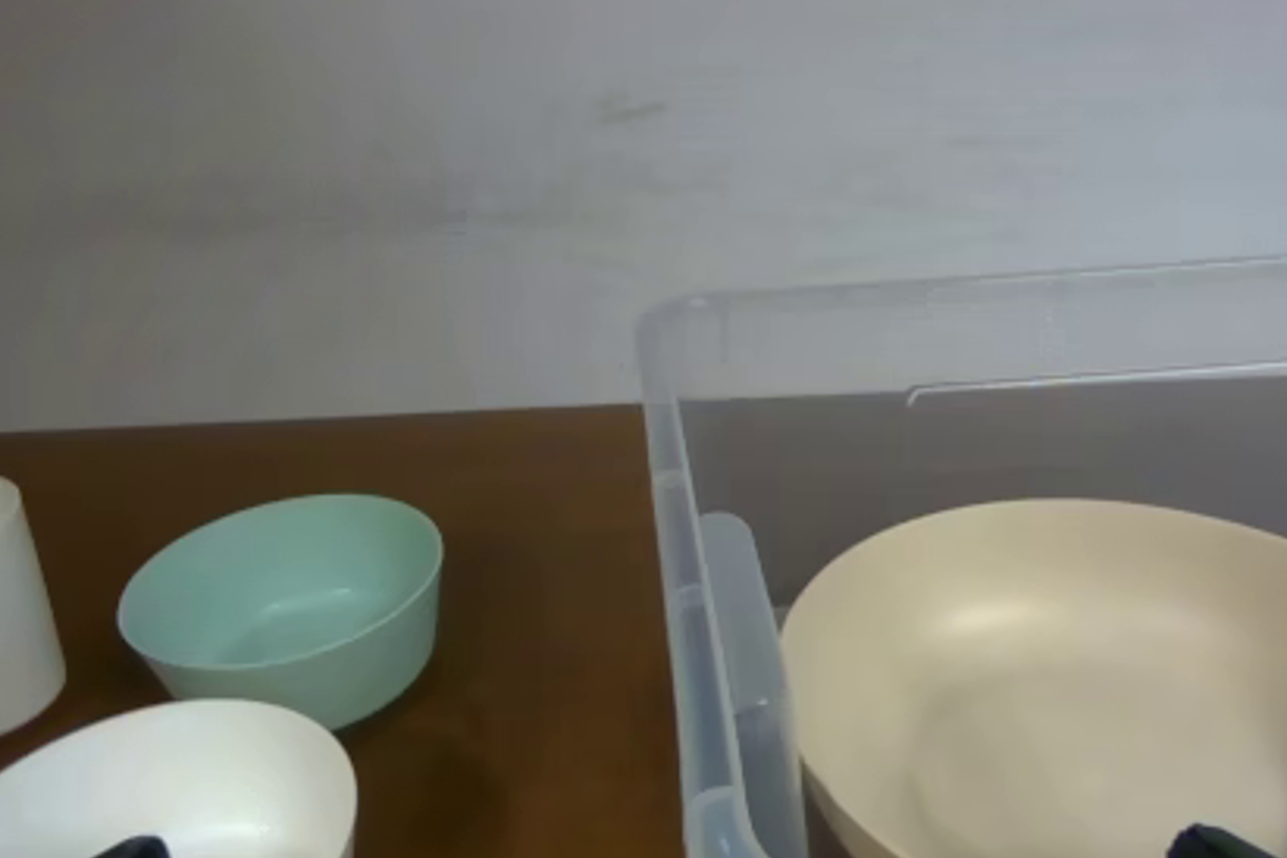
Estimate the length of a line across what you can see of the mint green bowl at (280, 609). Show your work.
Real size: about 11.7 cm
Edge pixels: (143, 569), (434, 629)
Size in the image = sqrt((434 - 143)^2 + (629 - 569)^2) = 297 px
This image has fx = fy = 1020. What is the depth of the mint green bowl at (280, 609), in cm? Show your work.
Depth = focal length * real size / size in the image = 1020 * 11.7 / 297 = 40.2 cm
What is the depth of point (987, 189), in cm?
56.9
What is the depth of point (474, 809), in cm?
33.8
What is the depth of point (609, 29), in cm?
53.3
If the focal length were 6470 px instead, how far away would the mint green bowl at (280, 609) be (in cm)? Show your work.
Depth = focal length * real size / size in the image = 6470 * 11.7 / 297 = 254.9 cm
